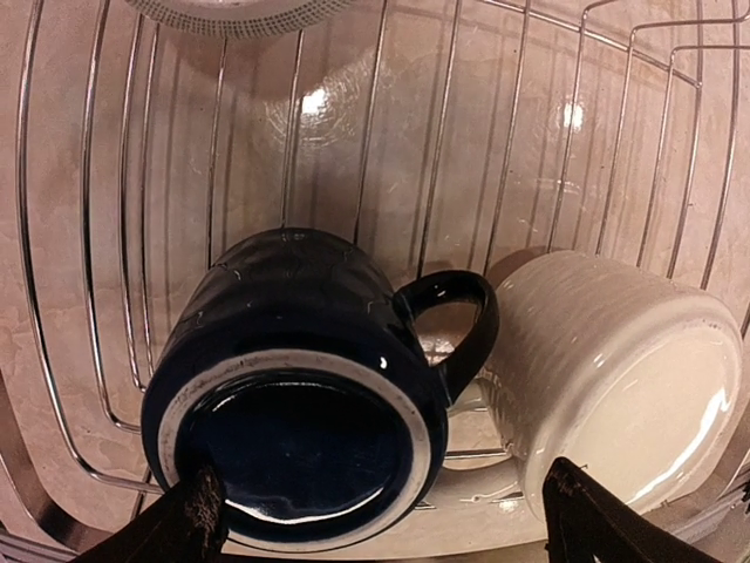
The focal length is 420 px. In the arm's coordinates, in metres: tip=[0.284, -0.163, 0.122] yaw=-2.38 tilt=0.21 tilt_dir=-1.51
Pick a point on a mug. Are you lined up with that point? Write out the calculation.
Mug: at (295, 384)
Spot straight below the gripper: (379, 478)
Offset right in the picture ≈ -0.018 m
Offset up in the picture ≈ 0.031 m
Picture right, in the arm's axes = (cos(yaw), sin(yaw)) = (cos(-2.38), sin(-2.38)) = (-0.724, -0.690)
Picture up, in the arm's axes = (-sin(yaw), cos(yaw)) = (0.690, -0.724)
Move = offset right × picture right + offset up × picture up = -0.018 × (-0.724, -0.690) + 0.031 × (0.690, -0.724) = (0.034, -0.010) m
New position = tip + move = (0.284, -0.163) + (0.034, -0.010) = (0.318, -0.173) m
Length of the move = √(0.034² + (-0.010)²) = 0.035 m
Lined up (within 0.02 m)? 0.035 ≥ 0.02, so no
